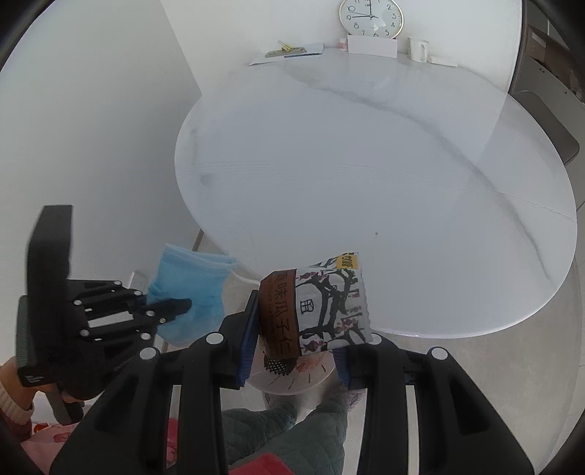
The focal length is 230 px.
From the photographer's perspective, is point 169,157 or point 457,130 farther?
point 169,157

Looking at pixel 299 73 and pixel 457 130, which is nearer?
pixel 457 130

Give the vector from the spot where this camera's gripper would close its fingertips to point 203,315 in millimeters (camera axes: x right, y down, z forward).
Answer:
(-90, 39, 74)

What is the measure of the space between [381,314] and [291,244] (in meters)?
0.146

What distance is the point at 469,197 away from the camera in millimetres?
278

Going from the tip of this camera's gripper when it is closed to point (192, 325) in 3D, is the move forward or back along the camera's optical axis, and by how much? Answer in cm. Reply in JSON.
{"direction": "forward", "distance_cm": 6.9}

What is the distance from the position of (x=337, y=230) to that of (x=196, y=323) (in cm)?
20.7

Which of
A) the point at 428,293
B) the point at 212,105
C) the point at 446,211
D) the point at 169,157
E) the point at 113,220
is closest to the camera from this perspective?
the point at 428,293

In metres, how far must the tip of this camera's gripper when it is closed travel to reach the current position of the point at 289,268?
0.155

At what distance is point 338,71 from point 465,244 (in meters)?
0.608

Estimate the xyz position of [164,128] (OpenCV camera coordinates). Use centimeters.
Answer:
(-60.6, -53.0, 84.6)

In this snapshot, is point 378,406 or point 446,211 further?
point 446,211

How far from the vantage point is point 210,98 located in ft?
1.917

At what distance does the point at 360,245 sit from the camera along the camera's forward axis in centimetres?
28.0

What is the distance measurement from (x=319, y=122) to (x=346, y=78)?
0.255m

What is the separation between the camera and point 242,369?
6.8 cm

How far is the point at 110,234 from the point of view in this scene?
2.241 feet

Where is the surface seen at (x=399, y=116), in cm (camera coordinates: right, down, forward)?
(23.0, -26.5, 39.1)

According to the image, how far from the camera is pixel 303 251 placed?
291 millimetres

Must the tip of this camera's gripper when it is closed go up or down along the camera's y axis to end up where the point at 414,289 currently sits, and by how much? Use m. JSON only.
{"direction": "down", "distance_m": 0.023}

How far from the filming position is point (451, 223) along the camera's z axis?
0.872 ft

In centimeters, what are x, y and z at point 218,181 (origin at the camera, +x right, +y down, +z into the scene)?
(-13.3, -10.5, 38.4)

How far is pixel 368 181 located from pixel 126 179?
2.969 ft

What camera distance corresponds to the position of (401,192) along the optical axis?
305 mm

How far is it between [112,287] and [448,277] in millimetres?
385

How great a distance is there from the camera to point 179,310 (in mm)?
191

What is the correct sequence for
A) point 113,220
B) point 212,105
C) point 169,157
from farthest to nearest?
1. point 169,157
2. point 113,220
3. point 212,105
